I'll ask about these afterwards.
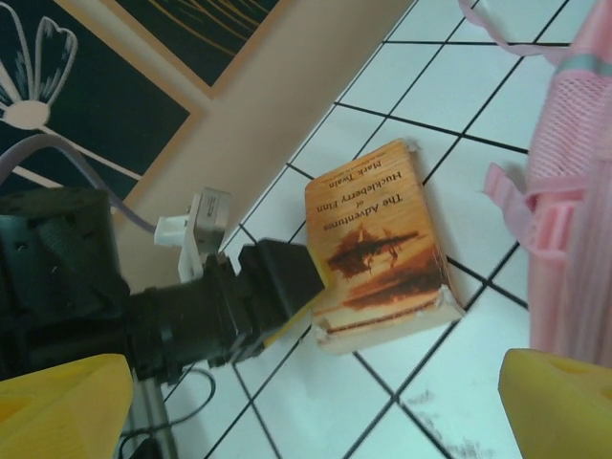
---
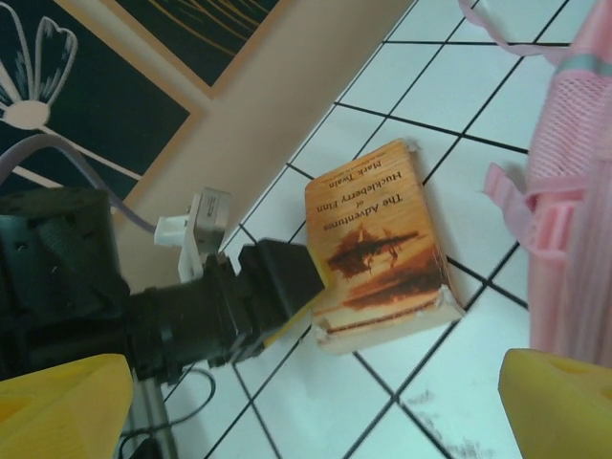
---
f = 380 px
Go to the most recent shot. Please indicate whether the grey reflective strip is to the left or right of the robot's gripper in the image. Right
